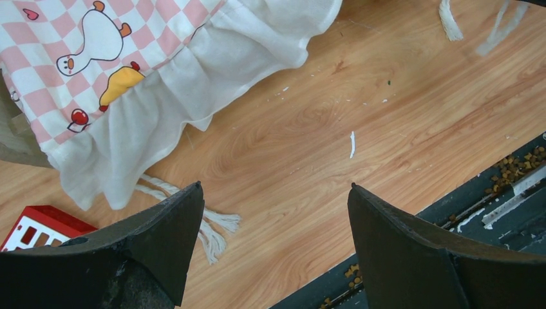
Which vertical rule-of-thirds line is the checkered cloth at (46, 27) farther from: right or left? right
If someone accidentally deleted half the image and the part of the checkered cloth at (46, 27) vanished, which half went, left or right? left
